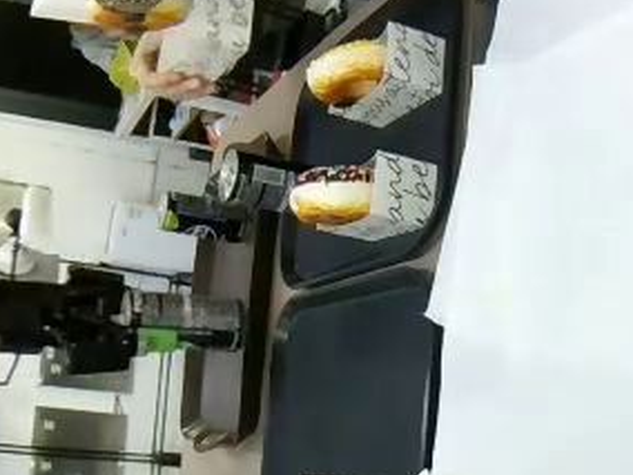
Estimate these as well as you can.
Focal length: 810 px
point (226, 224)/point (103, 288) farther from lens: point (226, 224)
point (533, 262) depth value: 47.5 centimeters
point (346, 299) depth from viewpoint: 75.8 centimeters
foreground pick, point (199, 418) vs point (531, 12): point (531, 12)
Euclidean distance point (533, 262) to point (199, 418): 75.2 centimeters
